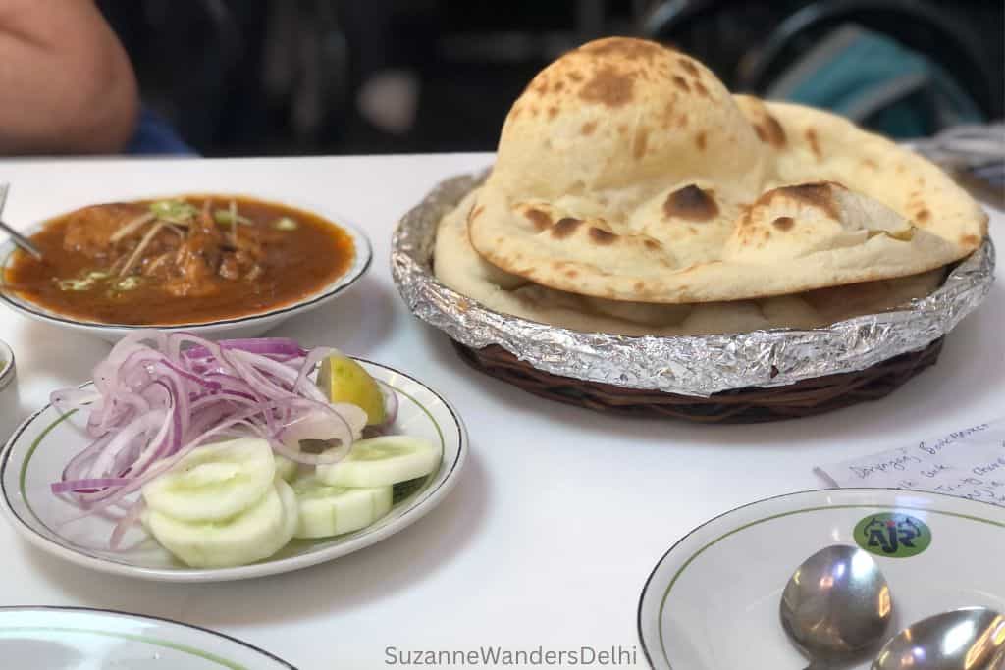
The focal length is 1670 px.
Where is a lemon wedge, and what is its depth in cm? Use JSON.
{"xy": [351, 386], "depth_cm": 72.0}
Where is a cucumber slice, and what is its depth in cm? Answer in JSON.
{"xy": [231, 534], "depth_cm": 64.0}
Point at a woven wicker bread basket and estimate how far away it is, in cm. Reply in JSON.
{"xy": [653, 402], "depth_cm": 76.4}
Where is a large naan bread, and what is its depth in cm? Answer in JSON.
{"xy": [701, 186], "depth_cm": 85.7}
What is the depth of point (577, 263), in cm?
77.5
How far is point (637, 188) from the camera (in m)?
0.864
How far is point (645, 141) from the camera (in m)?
0.853
